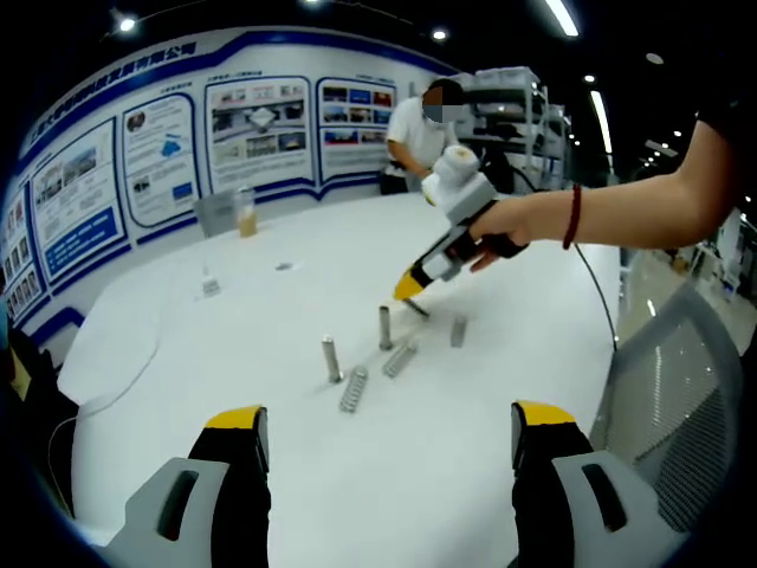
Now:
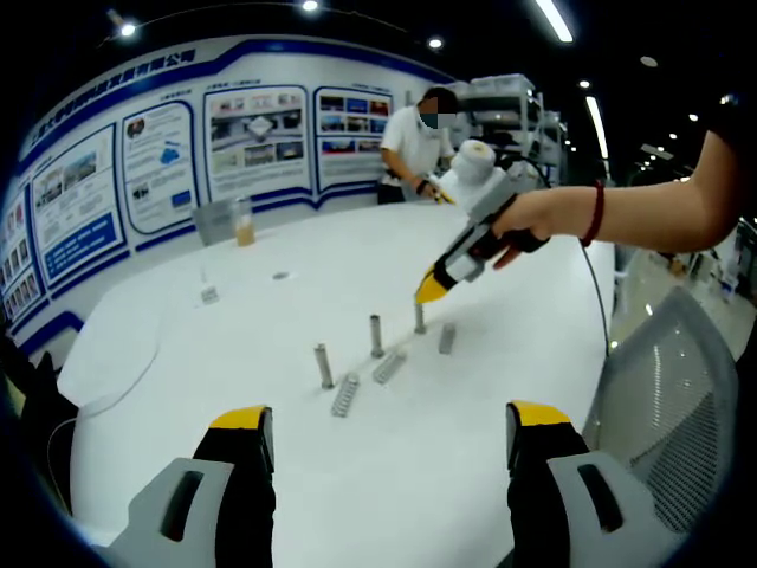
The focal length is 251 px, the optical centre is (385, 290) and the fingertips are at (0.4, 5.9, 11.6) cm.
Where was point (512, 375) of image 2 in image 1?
[521, 371]
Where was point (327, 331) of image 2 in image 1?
[331, 325]
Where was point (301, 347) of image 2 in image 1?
[306, 340]
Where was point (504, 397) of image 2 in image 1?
[511, 394]
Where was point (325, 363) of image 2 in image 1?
[333, 356]
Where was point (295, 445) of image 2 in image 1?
[300, 442]
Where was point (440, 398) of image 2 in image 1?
[451, 392]
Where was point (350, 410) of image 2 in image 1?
[358, 405]
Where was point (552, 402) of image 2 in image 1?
[557, 402]
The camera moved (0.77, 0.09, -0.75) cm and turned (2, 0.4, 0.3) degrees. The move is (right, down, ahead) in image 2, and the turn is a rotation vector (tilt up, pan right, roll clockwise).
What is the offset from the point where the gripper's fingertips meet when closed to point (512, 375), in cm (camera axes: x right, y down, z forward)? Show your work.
In image 1: (521, 371)
Lens distortion: too large to triangulate
Depth ≈ 26.2 cm
Right of the camera ≈ 15.4 cm
Down from the camera ≈ 10.3 cm
From the fingertips = (right, down, depth) - fingertips = (15.4, 10.3, 26.2) - (0.4, 5.9, 11.6) = (15.0, 4.4, 14.6) cm
Would the fingertips close on that exact spot? no
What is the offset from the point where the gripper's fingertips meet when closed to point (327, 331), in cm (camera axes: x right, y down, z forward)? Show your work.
In image 1: (331, 325)
Lens distortion: small
Corrected for the turn = (331, 325) rotated by (-2, -0.4, -0.3) degrees = (329, 334)
Parallax in y = 334 - 331 = 3 px, too small to triangulate
Depth ≈ 35.5 cm
Right of the camera ≈ -8.4 cm
Down from the camera ≈ 6.0 cm
From the fingertips = (right, down, depth) - fingertips = (-8.4, 6.0, 35.5) - (0.4, 5.9, 11.6) = (-8.8, 0.1, 23.9) cm
Would the fingertips close on that exact spot? no
